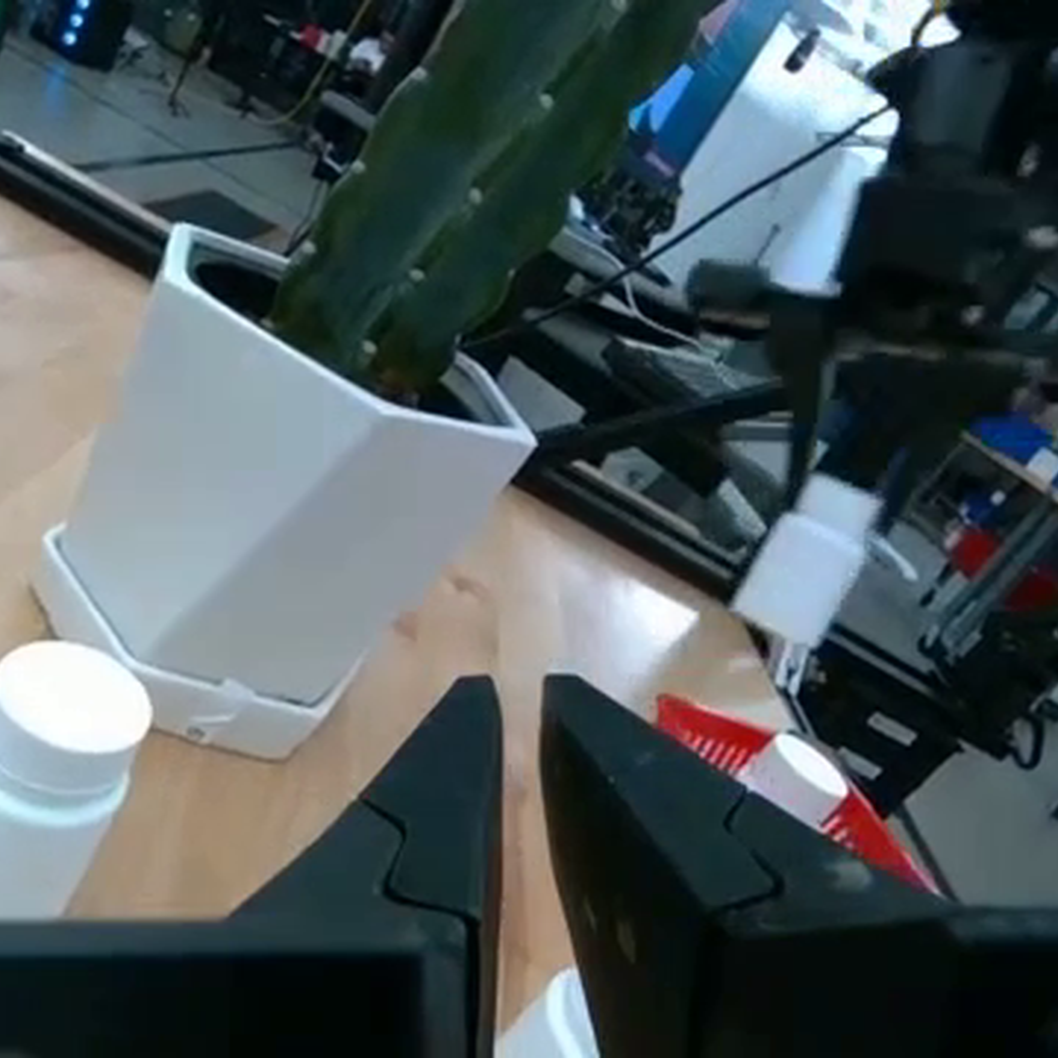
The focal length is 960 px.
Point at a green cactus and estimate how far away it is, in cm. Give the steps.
Pixel: (465, 104)
Edges: (379, 119), (473, 185)
Apparent size = sqrt((473 - 379)**2 + (185 - 119)**2) = 115 px
Actual size ~ 3.4 cm
Depth = focal length * actual size / apparent size = 960 * 3.4 / 115 = 28.4 cm
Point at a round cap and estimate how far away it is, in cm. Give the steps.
Pixel: (60, 724)
Edges: (37, 786), (91, 649)
Apparent size = sqrt((91 - 37)**2 + (786 - 649)**2) = 147 px
Actual size ~ 3.4 cm
Depth = focal length * actual size / apparent size = 960 * 3.4 / 147 = 22.2 cm
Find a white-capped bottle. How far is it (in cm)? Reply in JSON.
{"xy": [36, 777], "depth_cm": 20.4}
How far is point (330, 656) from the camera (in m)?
0.33
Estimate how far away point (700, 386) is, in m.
1.02
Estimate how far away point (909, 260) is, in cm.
35.9
